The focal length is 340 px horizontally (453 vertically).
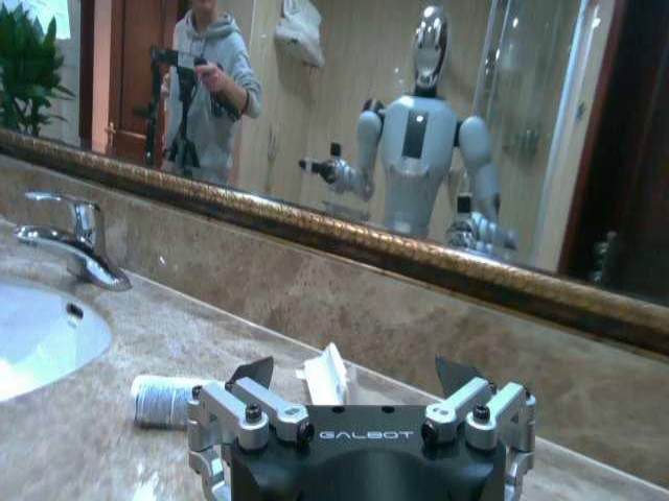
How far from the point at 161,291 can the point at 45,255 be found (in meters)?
0.292

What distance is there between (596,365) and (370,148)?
1.072 meters

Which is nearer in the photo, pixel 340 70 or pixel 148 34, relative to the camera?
pixel 148 34

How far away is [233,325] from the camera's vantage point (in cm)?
61.9

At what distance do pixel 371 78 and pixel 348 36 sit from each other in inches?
13.17

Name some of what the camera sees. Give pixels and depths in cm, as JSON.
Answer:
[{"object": "tube", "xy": [162, 401], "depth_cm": 36.3}, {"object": "packet", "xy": [327, 377], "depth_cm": 47.2}]

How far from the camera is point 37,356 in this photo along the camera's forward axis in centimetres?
44.8

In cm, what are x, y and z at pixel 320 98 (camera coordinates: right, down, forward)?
(-13.1, -98.3, 280.7)

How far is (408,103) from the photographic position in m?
1.281

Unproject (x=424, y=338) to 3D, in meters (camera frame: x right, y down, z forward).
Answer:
(0.138, 0.095, 0.530)

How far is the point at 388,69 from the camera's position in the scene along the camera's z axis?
2.631 m

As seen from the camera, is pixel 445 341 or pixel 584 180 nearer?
pixel 445 341

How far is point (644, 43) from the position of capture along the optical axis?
1183mm

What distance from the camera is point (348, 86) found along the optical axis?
2.739 metres

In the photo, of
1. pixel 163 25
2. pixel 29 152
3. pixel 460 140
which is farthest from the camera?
pixel 163 25

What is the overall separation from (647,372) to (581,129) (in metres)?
1.384

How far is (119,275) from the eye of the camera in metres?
0.662

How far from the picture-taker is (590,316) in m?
0.448
